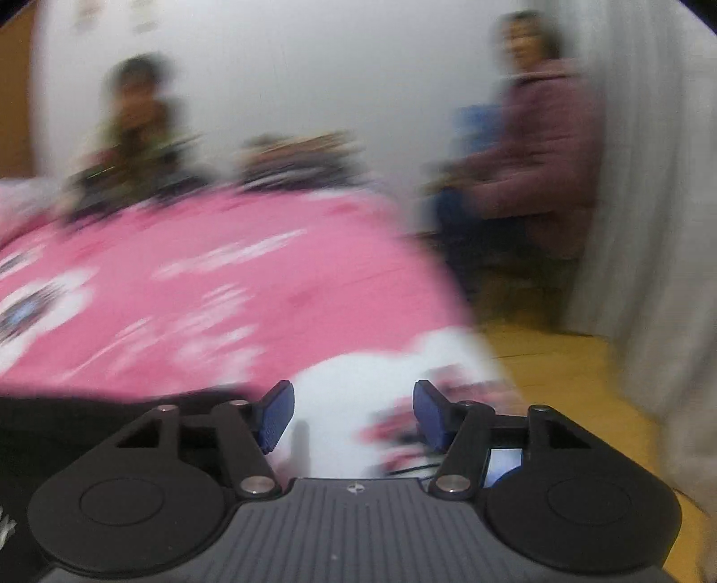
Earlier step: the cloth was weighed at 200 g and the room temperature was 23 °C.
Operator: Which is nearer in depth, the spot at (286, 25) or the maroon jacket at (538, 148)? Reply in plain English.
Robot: From the camera's viewpoint, the closer of the spot at (286, 25) and the maroon jacket at (538, 148) is the maroon jacket at (538, 148).
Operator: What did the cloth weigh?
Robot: 200 g
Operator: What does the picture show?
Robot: A black gripper with blue fingertips is in front of a pink and white patterned bed, with two blurry people and a pale curtain in the background.
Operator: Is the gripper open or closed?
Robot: It is open.
